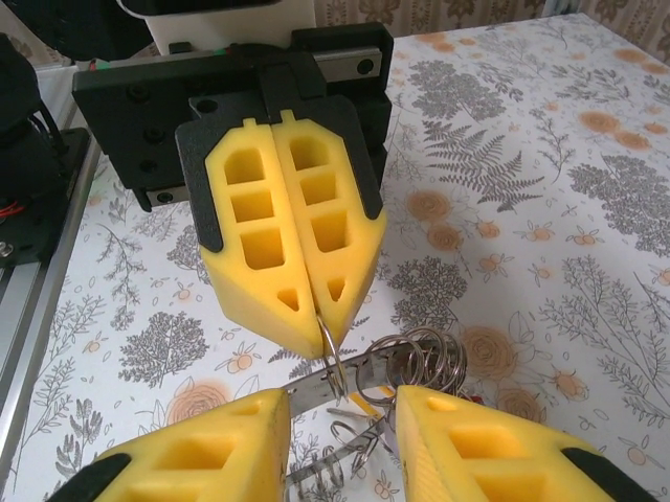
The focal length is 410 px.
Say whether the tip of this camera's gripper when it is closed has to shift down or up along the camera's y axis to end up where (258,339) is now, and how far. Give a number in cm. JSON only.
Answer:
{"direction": "down", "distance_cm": 2.8}

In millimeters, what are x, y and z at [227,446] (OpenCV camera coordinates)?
(-19, 34, 70)

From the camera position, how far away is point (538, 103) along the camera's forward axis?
1.567 feet

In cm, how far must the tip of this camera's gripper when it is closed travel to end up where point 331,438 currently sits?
17.4

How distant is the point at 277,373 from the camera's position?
0.28 metres

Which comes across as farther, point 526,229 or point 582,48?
point 582,48

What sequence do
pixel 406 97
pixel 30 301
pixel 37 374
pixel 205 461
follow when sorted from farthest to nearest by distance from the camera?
1. pixel 406 97
2. pixel 30 301
3. pixel 37 374
4. pixel 205 461

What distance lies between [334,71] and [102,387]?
260 mm

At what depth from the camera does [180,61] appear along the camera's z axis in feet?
0.41

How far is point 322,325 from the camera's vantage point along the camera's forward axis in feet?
0.34

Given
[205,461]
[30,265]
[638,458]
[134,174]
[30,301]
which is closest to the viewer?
[205,461]

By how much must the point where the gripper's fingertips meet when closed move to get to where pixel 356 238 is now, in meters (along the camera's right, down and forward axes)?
(0.004, -0.039, 0.017)

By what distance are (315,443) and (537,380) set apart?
0.489 ft

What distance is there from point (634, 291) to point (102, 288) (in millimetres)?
418

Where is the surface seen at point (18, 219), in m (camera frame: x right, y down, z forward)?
(-0.295, -0.029, 0.373)

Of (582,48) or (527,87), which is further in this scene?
(582,48)

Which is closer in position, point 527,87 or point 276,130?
point 276,130

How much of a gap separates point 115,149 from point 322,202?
0.236ft

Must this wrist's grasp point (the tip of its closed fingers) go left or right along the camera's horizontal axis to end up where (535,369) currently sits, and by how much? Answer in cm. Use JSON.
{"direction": "right", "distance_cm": 13.0}

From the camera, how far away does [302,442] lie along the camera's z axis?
0.811 ft

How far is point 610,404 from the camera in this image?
25.3 centimetres

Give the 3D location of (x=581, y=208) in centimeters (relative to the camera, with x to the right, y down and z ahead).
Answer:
(21.8, -3.8, 36.3)

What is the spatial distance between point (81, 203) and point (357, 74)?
36.6 centimetres

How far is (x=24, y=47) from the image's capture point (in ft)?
1.93

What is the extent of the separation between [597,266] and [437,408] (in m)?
0.31

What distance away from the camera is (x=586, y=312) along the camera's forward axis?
0.30 metres

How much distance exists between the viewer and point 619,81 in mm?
500
